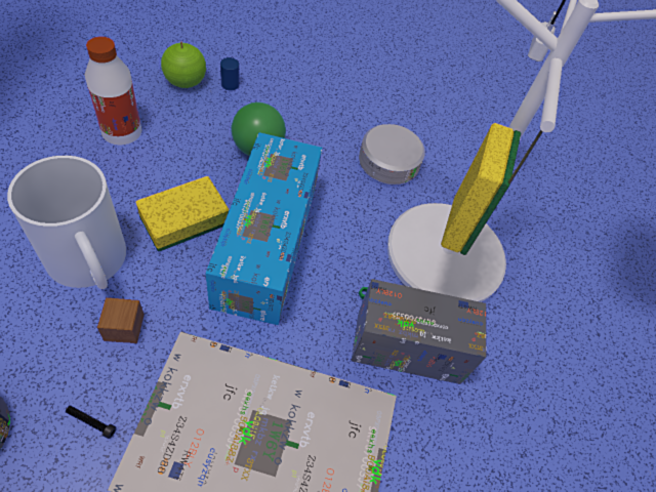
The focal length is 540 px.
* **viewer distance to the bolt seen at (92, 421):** 50.3 cm.
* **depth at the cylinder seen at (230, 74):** 76.4 cm.
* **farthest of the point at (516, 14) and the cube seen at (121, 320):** The cube seen at (121, 320).
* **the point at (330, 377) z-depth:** 55.5 cm.
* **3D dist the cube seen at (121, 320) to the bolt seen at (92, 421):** 9.6 cm.
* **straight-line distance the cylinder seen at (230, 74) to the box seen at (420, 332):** 46.3 cm.
